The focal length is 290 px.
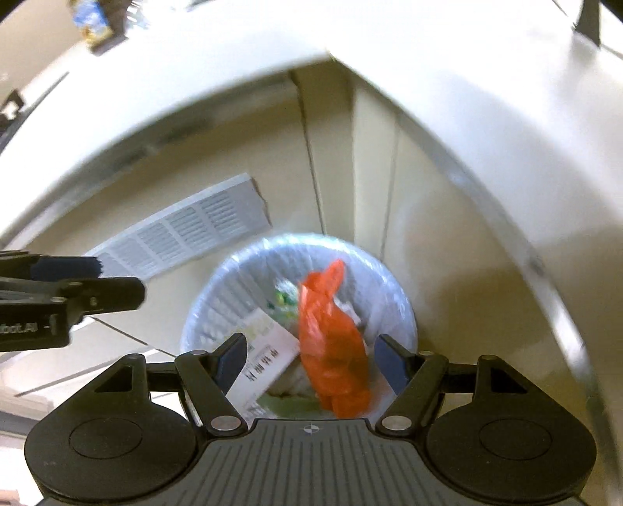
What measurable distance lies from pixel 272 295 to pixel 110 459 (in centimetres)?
34.7

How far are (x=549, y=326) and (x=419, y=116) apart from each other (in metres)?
0.12

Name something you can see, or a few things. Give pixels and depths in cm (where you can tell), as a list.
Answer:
- round bin (218, 295): 32.6 cm
- orange plastic bag (331, 343)
- slatted vent grille (182, 233): 27.7 cm

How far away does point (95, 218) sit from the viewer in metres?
0.21

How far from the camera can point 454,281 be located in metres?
0.19

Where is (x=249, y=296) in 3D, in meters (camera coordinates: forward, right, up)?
(0.358, -0.074, -0.034)

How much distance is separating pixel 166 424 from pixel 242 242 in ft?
0.93

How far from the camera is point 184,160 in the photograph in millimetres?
211

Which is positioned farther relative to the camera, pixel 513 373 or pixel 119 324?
pixel 119 324

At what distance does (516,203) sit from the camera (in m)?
0.08

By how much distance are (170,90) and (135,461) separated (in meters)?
0.19

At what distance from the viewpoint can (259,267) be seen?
0.35m

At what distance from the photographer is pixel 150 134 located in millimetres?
177

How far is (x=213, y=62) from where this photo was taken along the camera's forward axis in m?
0.14

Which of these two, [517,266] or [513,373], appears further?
[517,266]

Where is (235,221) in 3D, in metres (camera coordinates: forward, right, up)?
(0.293, -0.076, 0.049)

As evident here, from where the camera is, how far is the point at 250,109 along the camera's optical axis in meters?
0.20

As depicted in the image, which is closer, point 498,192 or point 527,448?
point 527,448
